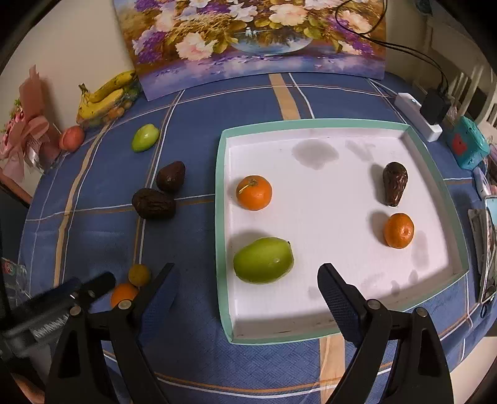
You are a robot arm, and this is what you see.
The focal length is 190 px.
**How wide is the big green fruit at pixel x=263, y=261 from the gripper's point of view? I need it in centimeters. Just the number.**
4.9

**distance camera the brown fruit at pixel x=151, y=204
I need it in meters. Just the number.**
0.197

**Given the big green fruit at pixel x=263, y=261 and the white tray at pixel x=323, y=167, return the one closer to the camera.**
big green fruit

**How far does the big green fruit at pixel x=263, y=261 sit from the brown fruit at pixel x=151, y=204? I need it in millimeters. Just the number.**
141

